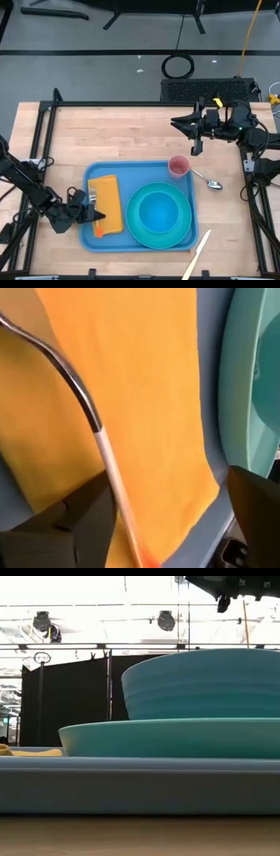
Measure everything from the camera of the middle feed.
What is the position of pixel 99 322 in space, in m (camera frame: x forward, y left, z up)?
(0.095, 0.015, 0.039)

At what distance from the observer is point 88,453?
0.326 feet

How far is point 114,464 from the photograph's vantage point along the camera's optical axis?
3.67 inches

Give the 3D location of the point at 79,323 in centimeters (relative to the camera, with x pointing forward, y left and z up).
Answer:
(8.8, 2.1, 3.6)

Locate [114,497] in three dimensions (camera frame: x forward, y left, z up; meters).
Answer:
(0.096, 0.010, -0.027)

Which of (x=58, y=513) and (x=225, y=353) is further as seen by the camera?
(x=225, y=353)

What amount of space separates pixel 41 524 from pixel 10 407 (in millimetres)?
35

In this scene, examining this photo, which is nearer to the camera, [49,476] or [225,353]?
[49,476]

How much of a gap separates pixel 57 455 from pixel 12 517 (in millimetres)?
25

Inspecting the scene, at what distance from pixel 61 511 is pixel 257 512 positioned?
0.201 feet

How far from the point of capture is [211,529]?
0.25m

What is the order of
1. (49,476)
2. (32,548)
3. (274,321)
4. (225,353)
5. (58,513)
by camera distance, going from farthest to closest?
(274,321), (225,353), (49,476), (58,513), (32,548)

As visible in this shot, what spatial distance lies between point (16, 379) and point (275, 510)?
84mm

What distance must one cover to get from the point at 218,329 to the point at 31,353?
14.3 cm

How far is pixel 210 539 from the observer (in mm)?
253

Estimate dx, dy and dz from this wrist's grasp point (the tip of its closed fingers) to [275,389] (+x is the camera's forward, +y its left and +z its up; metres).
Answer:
(0.111, -0.107, 0.055)

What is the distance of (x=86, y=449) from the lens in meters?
0.10

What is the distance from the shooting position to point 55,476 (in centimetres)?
9.0

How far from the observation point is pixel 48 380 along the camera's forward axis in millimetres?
82

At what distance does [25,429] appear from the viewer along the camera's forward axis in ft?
0.26

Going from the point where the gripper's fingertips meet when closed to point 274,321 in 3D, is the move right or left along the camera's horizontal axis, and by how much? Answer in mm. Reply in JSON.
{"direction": "right", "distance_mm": 109}

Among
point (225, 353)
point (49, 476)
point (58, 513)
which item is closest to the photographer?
point (58, 513)

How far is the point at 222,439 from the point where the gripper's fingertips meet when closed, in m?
0.12

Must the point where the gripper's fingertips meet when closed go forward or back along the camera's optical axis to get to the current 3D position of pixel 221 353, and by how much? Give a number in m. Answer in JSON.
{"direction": "forward", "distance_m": 0.077}

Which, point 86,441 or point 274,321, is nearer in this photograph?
point 86,441

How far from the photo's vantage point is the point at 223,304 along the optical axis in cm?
17.7

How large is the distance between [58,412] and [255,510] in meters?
0.07
